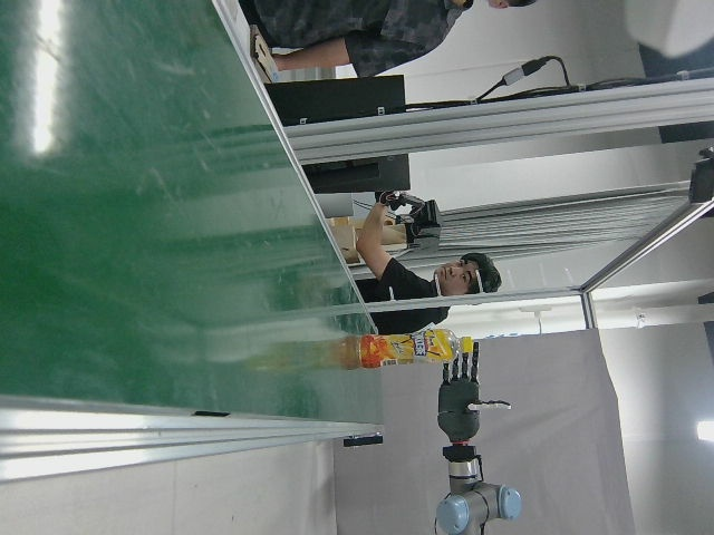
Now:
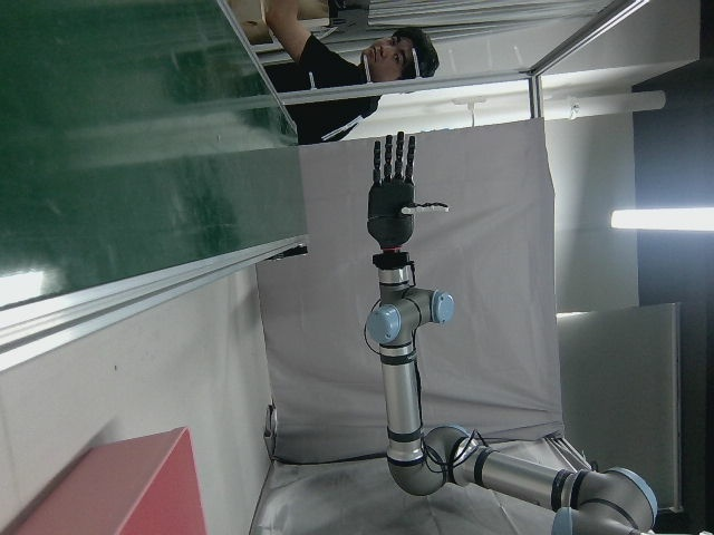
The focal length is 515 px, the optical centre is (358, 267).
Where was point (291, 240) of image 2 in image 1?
[370, 426]
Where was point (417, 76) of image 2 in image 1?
[481, 292]
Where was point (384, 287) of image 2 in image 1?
[454, 479]
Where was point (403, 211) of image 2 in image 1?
[469, 407]
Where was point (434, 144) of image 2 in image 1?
[498, 349]
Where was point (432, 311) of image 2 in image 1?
[499, 505]
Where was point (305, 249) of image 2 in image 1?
[380, 438]
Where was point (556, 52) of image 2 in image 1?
[603, 272]
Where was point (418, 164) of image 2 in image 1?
[482, 366]
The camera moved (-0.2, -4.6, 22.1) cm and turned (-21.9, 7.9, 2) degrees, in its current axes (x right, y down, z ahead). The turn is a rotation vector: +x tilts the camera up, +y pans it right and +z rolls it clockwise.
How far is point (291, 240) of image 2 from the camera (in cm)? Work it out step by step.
Match in image 1: (370, 426)
Lens distortion: small
Without the rotation = (370, 426) rotated by (21.9, -7.9, -2) degrees = (301, 225)
Disparity in y = 225 - 240 = -15 px
Pixels from centre = 225 - 267 = -42 px
Depth = (focal length × move down - pixels from centre × move ahead) / disparity = (515 × (-4.6) - (-42) × 22.1) / (-15) = (-2369 - (-928.2)) / (-15) = -1440.8 / (-15) = 96.1 cm
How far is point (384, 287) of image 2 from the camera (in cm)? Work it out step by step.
Match in image 1: (454, 479)
Lens distortion: small
Without the rotation = (454, 479) rotated by (21.9, -7.9, -2) degrees = (380, 268)
Disparity in y = 268 - 287 = -19 px
Pixels from centre = 268 - 267 = 1 px
Depth = (focal length × move down - pixels from centre × move ahead) / disparity = (515 × (-4.6) - 1 × 22.1) / (-19) = (-2369 - 22.1) / (-19) = -2391.1 / (-19) = 125.8 cm
